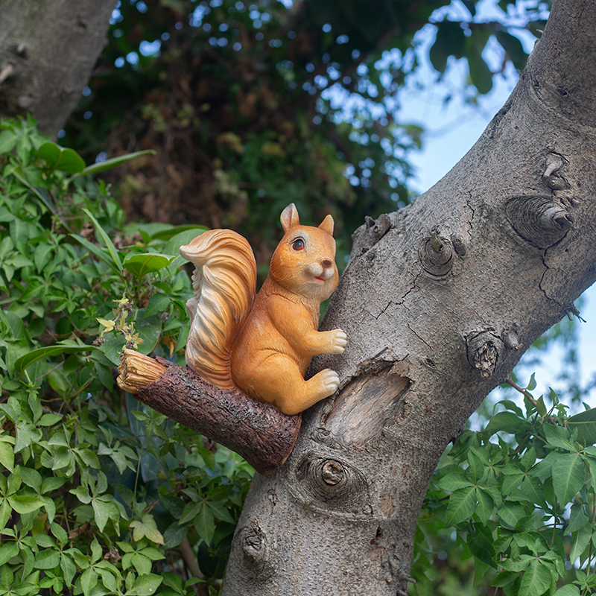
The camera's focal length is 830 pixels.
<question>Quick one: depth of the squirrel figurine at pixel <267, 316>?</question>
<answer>about 776 millimetres</answer>
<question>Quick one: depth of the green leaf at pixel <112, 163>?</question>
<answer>about 1017 millimetres</answer>
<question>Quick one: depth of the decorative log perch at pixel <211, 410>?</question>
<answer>about 756 millimetres</answer>
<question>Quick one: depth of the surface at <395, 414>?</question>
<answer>about 764 millimetres</answer>
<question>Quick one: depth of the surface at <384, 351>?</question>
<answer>about 767 millimetres</answer>
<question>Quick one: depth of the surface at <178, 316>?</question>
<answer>about 884 millimetres</answer>
